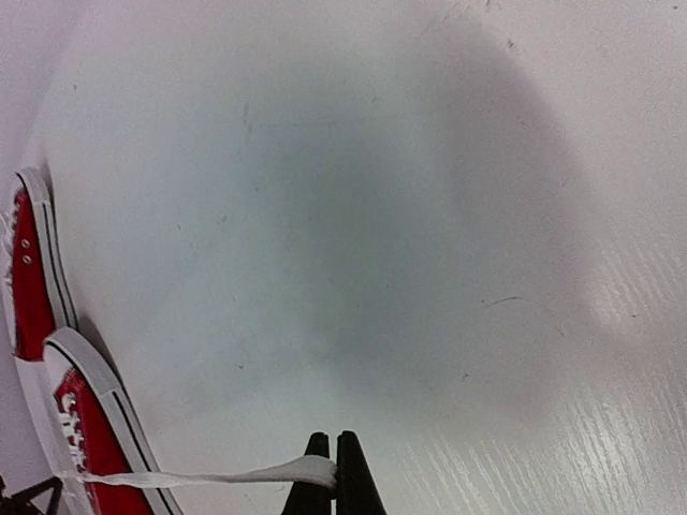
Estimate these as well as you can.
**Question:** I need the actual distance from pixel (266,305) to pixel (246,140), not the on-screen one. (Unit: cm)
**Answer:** 8.3

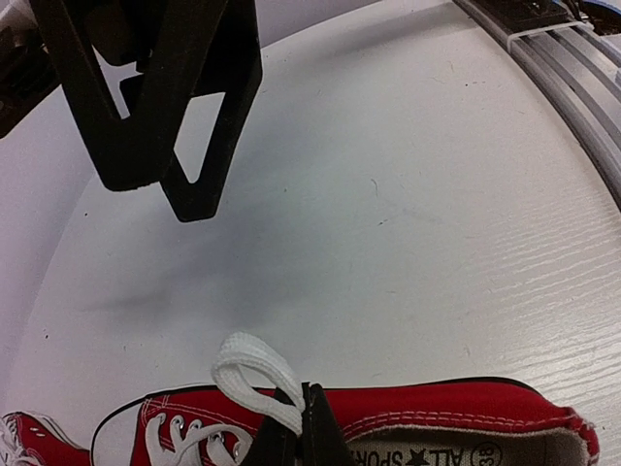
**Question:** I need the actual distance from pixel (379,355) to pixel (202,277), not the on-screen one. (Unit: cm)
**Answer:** 15.3

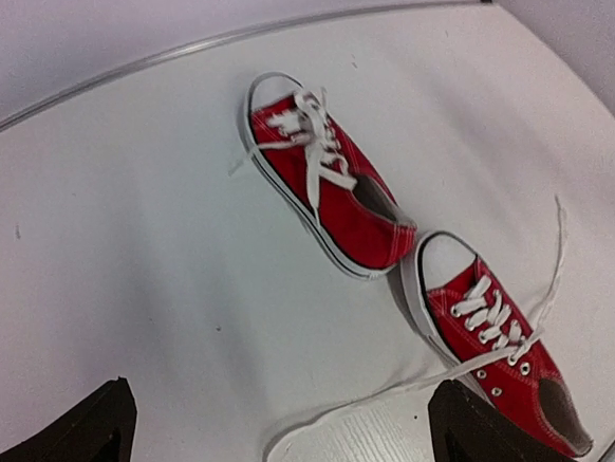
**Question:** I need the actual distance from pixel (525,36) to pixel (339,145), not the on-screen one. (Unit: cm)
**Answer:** 57.4

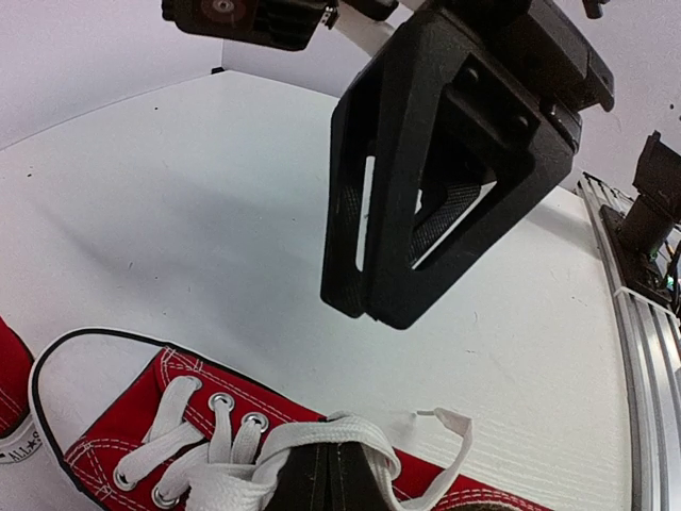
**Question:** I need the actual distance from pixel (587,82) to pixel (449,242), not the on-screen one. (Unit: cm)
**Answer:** 6.8

